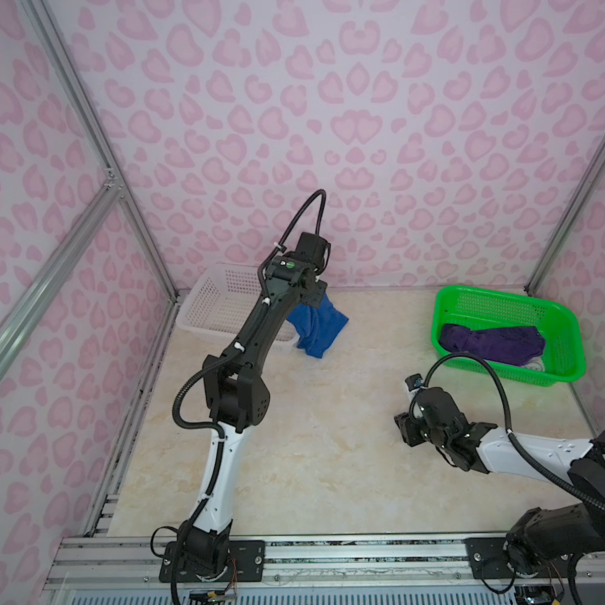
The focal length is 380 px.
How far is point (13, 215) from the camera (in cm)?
67.4
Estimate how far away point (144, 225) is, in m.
1.056
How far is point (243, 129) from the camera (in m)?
0.889
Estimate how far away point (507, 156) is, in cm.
93.9
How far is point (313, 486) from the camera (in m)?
0.846
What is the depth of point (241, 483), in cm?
85.0
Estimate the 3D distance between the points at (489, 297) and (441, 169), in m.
0.386
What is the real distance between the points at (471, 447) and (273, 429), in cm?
48.2
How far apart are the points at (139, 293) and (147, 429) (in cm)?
39.8
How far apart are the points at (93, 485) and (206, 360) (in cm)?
55.4
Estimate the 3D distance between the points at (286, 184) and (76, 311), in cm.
58.1
